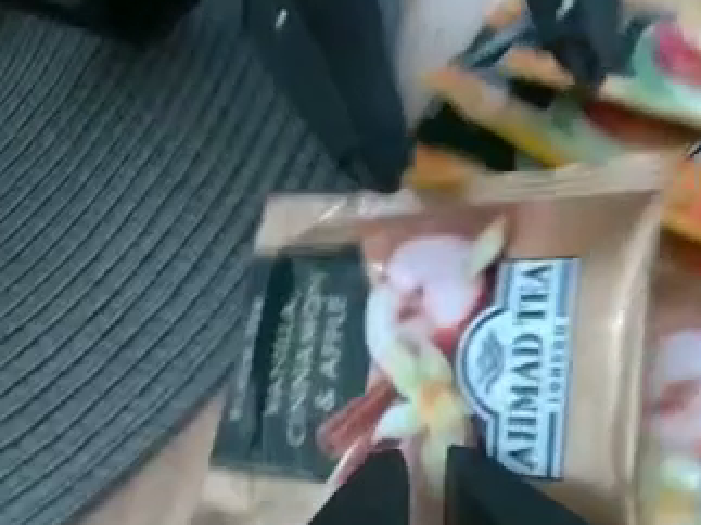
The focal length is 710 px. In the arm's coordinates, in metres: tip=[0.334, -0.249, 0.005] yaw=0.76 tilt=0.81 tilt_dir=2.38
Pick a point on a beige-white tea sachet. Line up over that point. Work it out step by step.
Beige-white tea sachet: at (456, 346)
Going straight down, the gripper lands at: (417, 483)
Offset right in the image ≈ 0.007 m
Offset up in the image ≈ 0.016 m
Image right, in the arm's axes = (cos(yaw), sin(yaw)) = (cos(0.76), sin(0.76)) = (0.725, 0.689)
Image up, in the arm's axes = (-sin(yaw), cos(yaw)) = (-0.689, 0.725)
Move = offset right * image right + offset up * image up = 0.007 * (0.725, 0.689) + 0.016 * (-0.689, 0.725) = (-0.006, 0.016) m
New position = tip + move = (0.334, -0.249) + (-0.006, 0.016) = (0.328, -0.233) m
Length of the move = sqrt((-0.006)^2 + 0.016^2) = 0.017 m
Lined up already (within 0.02 m)? 0.017 < 0.02, so yes
